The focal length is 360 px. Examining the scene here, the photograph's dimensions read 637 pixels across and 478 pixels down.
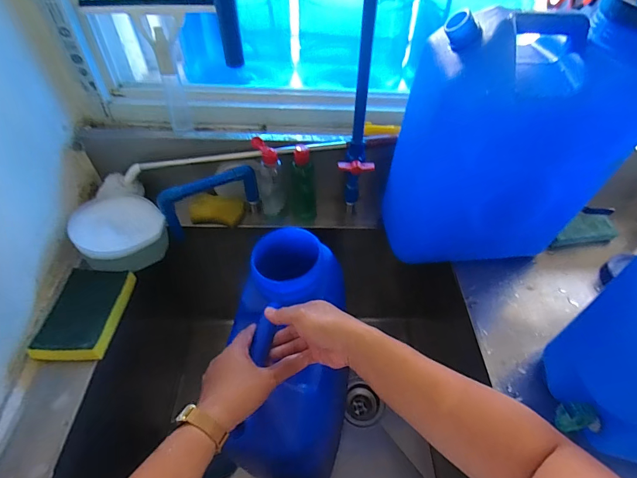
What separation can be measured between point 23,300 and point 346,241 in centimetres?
80.6

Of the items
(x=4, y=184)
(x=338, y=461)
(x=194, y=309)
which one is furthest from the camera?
(x=194, y=309)

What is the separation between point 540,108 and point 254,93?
0.535 meters

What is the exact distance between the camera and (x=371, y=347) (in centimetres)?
38.6

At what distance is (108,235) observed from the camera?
65.1cm

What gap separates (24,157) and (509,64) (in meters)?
0.712

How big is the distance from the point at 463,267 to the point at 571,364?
0.243 metres

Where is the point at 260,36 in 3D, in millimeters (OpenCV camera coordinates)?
(-140, -500, 909)

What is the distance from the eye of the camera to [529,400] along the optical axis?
53.9 cm

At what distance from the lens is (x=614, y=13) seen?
0.418m

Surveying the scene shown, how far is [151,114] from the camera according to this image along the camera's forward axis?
78.2cm

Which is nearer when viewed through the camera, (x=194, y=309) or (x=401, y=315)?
(x=194, y=309)

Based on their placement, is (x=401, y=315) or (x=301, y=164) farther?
(x=401, y=315)

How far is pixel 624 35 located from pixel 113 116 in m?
0.857

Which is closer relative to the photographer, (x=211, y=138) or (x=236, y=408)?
(x=236, y=408)

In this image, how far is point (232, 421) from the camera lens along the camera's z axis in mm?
382

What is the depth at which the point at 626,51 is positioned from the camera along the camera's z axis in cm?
42.2

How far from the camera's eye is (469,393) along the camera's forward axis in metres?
0.346

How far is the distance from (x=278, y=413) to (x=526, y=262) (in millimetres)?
563

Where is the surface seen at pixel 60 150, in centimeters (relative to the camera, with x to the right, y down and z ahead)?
(-46.9, -16.1, 69.5)

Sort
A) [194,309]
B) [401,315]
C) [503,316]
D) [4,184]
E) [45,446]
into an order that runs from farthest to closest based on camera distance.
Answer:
1. [401,315]
2. [194,309]
3. [503,316]
4. [4,184]
5. [45,446]

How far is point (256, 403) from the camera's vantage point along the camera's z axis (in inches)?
15.88

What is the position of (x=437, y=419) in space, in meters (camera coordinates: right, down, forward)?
(0.119, 0.179, 0.357)
